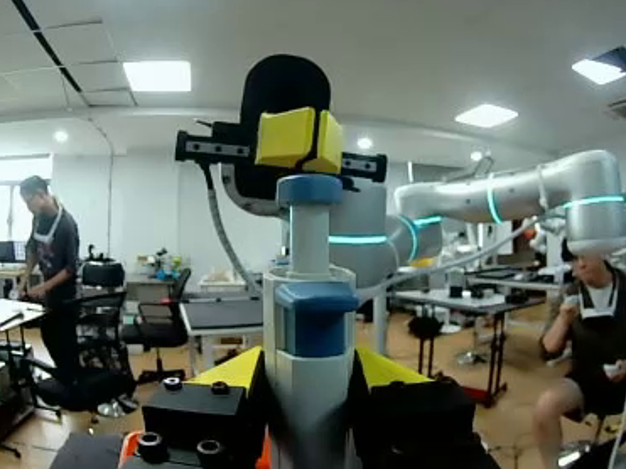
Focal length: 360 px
Prompt: Which sits in front relative to the camera, the spot at (x=561, y=407) or the spot at (x=98, y=208)? Answer in a sentence.
Response: From the camera's viewpoint, the closer of the spot at (x=561, y=407) and the spot at (x=98, y=208) is the spot at (x=561, y=407).

Prompt: Please tell me the depth of the spot at (x=339, y=73) as seen from the camera. Report lengths in metres. Answer in a sentence.
Response: Relative to the camera, the spot at (x=339, y=73) sits at a depth of 3.06m.

Prompt: Which object, the spot at (x=415, y=12) or the spot at (x=149, y=277), has more distance to the camera? Answer in a sentence.
Response: Of the spot at (x=415, y=12) and the spot at (x=149, y=277), the camera is farther from the spot at (x=149, y=277).

